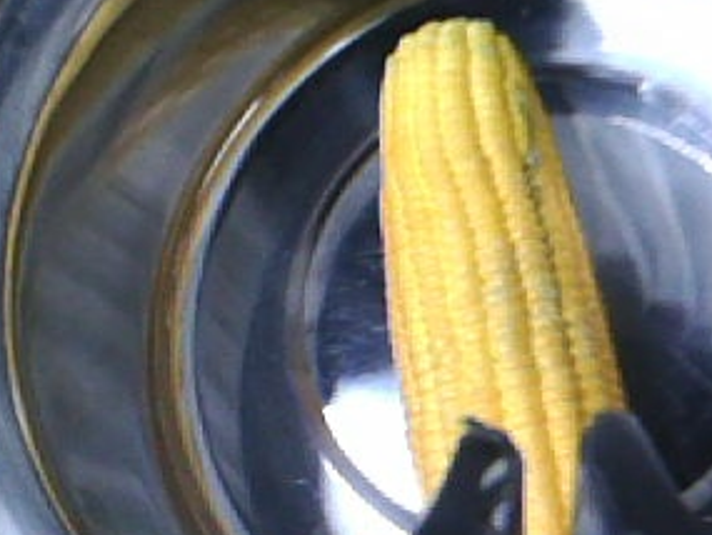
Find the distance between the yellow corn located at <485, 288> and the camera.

265 mm

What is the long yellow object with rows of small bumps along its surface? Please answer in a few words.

An ear of corn

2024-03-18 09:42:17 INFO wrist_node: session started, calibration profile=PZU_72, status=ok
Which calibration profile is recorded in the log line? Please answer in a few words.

PZU_72

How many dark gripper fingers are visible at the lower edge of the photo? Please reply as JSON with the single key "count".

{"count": 2}

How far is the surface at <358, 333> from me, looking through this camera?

344 mm

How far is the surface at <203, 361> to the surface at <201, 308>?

14 mm

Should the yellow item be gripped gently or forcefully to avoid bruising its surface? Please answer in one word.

Gently

